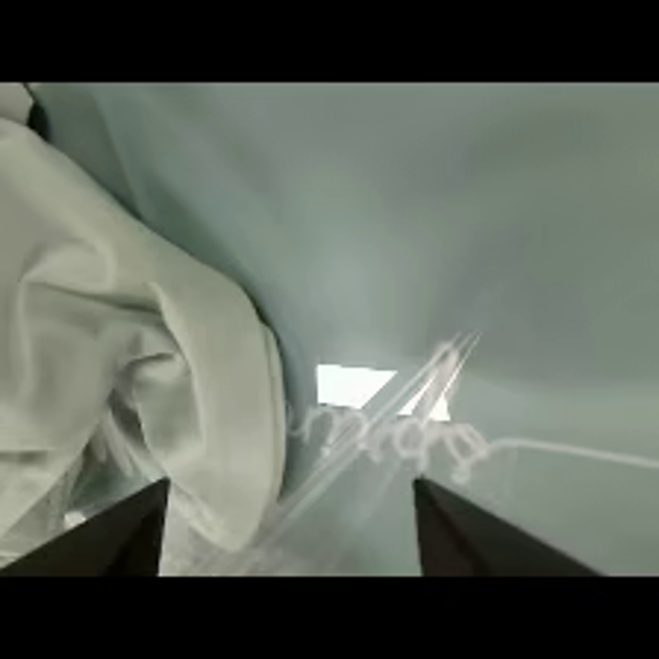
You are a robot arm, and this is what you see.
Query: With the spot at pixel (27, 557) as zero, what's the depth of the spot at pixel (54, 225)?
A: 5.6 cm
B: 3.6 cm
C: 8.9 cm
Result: C
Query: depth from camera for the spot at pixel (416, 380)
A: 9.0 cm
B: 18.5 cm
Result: B
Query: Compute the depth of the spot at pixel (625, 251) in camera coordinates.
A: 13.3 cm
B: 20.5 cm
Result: A
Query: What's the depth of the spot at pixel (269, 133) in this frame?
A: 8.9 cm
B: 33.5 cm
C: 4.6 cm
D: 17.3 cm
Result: D
